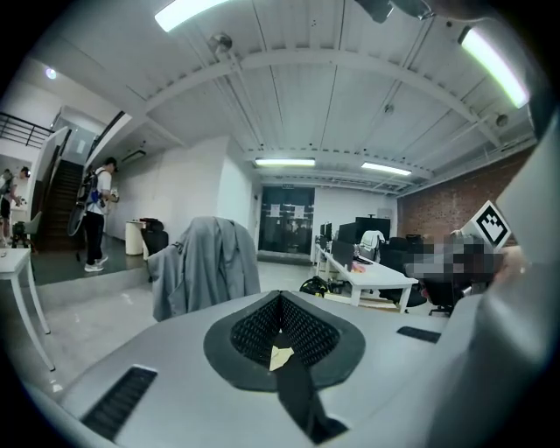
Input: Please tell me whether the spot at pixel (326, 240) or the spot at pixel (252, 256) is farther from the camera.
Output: the spot at pixel (326, 240)
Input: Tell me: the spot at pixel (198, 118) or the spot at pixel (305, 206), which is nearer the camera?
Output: the spot at pixel (198, 118)
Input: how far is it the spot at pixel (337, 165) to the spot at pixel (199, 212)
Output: 3.47m
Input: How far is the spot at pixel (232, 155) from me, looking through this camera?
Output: 2.46m
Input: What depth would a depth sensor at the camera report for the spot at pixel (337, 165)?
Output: 3.21m
